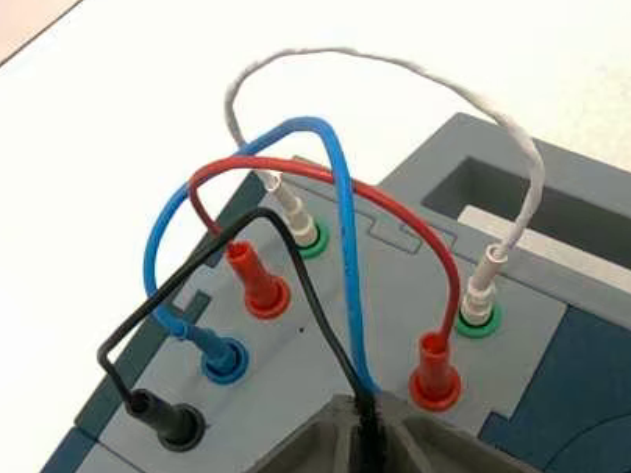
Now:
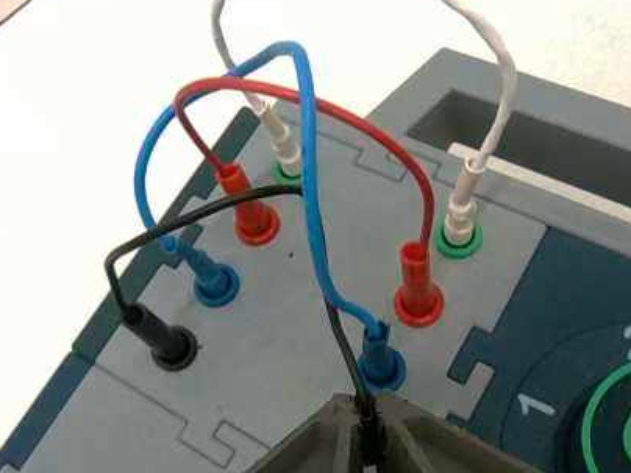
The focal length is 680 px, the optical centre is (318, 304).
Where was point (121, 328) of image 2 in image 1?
[123, 408]
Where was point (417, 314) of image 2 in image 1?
[434, 398]
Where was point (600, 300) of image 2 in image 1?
[624, 386]
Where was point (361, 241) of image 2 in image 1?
[375, 316]
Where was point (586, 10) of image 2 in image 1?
[599, 57]
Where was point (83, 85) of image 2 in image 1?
[88, 125]
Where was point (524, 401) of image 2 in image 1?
out of view
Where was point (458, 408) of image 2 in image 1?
out of view
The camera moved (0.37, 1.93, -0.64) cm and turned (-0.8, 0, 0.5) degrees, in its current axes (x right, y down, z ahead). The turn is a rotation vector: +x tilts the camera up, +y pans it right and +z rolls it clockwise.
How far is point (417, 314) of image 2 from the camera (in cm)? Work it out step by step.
Match in image 1: (434, 398)
Lens distortion: small
With the camera's turn undone = (434, 398) rotated by (0.8, 0, -0.5) degrees = (435, 387)
Disparity in y = 387 − 314 = 73 px
Pixels from centre = 387 − 304 = 83 px
Depth = (focal length × move down − pixels from centre × move ahead) ÷ disparity = (680 × 1.93 − 83 × (-0.64)) ÷ 73 = (1312.4 − (-53.12)) ÷ 73 = 1365.52 ÷ 73 = 18.7 cm
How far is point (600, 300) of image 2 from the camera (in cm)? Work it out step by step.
Match in image 1: (624, 386)
Lens distortion: small
With the camera's turn undone = (624, 386) rotated by (0.8, 0, -0.5) degrees = (624, 374)
Disparity in y = 374 − 300 = 74 px
Pixels from centre = 374 − 304 = 70 px
Depth = (focal length × move down − pixels from centre × move ahead) ÷ disparity = (680 × 1.93 − 70 × (-0.64)) ÷ 74 = (1312.4 − (-44.8)) ÷ 74 = 1357.2 ÷ 74 = 18.3 cm
